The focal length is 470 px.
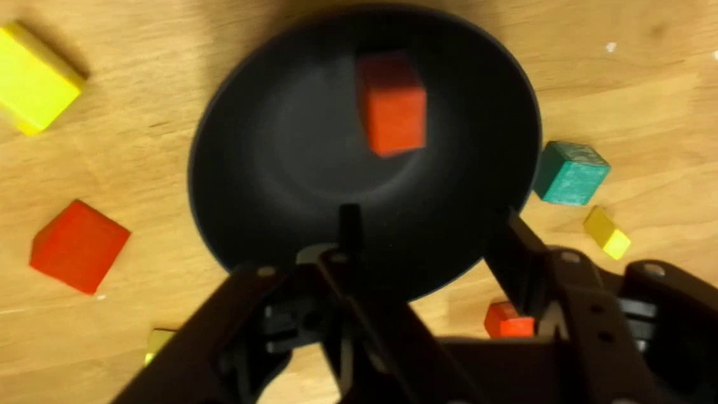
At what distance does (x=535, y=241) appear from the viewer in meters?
0.138

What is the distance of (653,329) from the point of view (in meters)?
0.118

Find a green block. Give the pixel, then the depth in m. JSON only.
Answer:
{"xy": [573, 174], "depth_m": 0.296}

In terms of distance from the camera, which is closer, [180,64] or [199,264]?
[180,64]

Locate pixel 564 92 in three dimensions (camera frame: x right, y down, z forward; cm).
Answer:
(12.5, -6.7, 28.7)

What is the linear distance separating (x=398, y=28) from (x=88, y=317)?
30.7 cm

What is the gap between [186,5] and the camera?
8.87 inches

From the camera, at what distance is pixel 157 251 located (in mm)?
319

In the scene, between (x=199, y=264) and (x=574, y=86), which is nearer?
(x=574, y=86)

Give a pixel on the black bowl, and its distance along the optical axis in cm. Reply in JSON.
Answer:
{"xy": [314, 136], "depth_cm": 27.8}

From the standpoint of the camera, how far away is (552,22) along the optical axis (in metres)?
0.258

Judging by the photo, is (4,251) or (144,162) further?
(4,251)

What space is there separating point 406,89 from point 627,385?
16.4 cm

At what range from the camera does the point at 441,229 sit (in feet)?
0.944

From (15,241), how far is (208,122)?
0.197 meters

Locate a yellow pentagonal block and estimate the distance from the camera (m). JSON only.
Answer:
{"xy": [18, 78], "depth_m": 0.204}

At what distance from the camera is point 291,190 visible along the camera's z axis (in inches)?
11.68

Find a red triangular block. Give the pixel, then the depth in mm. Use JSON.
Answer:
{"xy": [79, 246], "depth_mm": 279}

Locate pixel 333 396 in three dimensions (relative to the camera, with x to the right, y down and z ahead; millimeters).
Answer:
(-26, 193, 466)

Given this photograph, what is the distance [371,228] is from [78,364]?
0.275m

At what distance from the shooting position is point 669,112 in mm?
308

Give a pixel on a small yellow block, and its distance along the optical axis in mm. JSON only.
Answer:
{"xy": [607, 233], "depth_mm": 339}
